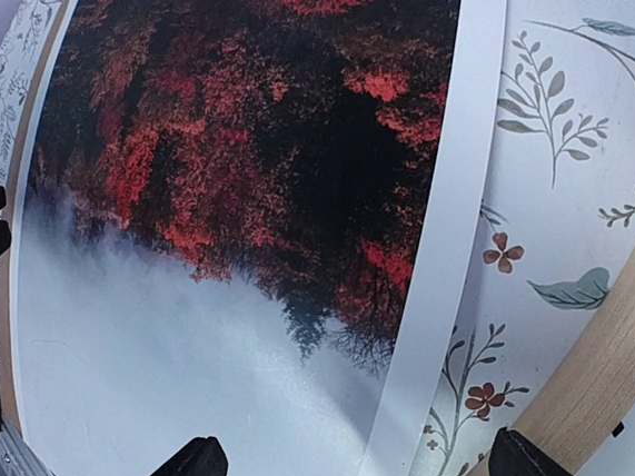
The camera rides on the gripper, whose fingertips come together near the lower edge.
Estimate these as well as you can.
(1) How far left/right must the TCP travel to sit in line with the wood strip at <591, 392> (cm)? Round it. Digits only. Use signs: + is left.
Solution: -7
